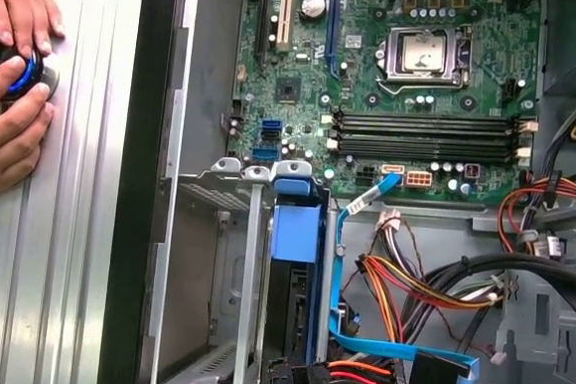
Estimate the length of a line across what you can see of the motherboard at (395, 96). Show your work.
True size ≈ 24.7 cm
Endpoints: (233, 96), (535, 96)
Size in the image = 535 − 233 = 302 px
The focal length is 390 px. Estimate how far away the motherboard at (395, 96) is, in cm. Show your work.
Distance from the camera = focal length × true size ÷ size in the image = 390 × 24.7 ÷ 302 = 31.9 cm
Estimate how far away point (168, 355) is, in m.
0.243
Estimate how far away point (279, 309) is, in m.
0.193
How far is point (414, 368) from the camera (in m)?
0.130
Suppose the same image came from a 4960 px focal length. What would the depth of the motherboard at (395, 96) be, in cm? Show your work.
Distance from the camera = focal length × true size ÷ size in the image = 4960 × 24.7 ÷ 302 = 405.7 cm
